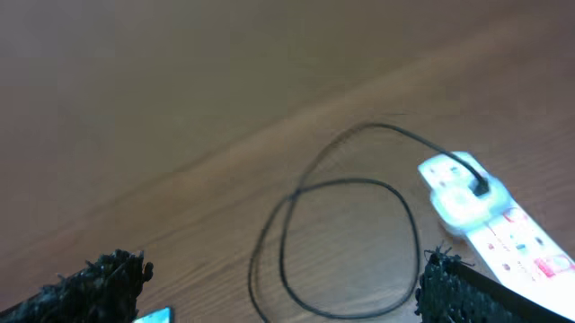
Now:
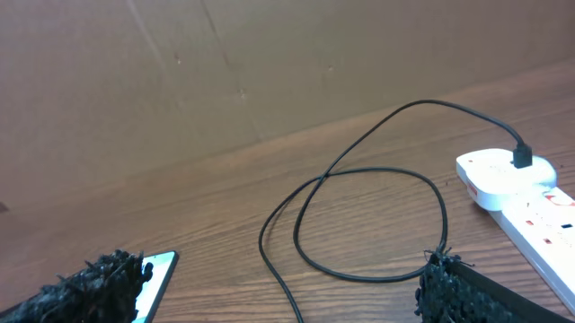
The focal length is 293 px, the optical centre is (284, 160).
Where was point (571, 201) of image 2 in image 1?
[523, 214]
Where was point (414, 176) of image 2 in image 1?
[382, 186]
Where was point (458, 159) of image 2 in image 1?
[420, 167]
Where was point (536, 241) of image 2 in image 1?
[497, 268]
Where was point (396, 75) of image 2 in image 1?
[347, 61]
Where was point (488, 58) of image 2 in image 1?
[435, 26]
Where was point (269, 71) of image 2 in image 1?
[212, 82]
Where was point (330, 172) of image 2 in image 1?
[300, 188]
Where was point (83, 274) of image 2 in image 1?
on the gripper
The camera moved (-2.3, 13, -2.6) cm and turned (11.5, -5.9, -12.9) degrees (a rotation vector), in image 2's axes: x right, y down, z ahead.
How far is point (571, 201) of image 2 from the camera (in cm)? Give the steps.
Match in image 1: (523, 214)
Lens distortion: small
Corrected for the turn = (523, 214) rotated by (-11.5, 5.9, 12.9) degrees = (573, 354)
Shift in y = 354 - 201 = 153 px
Pixels from centre = 354 - 160 = 194 px
Depth = (focal length * move down - pixels from centre * move ahead) / shift = (293 * 13 - 194 * (-2.6)) / 153 = (3809 - (-504.4)) / 153 = 4313.4 / 153 = 28.2 cm
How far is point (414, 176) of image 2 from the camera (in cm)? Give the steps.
Match in image 1: (382, 186)
Lens distortion: small
Corrected for the turn = (382, 186) rotated by (-11.5, 5.9, 12.9) degrees = (406, 276)
Shift in y = 276 - 176 = 100 px
Pixels from centre = 276 - 160 = 116 px
Depth = (focal length * move down - pixels from centre * move ahead) / shift = (293 * 13 - 116 * (-2.6)) / 100 = (3809 - (-301.6)) / 100 = 4110.6 / 100 = 41.1 cm
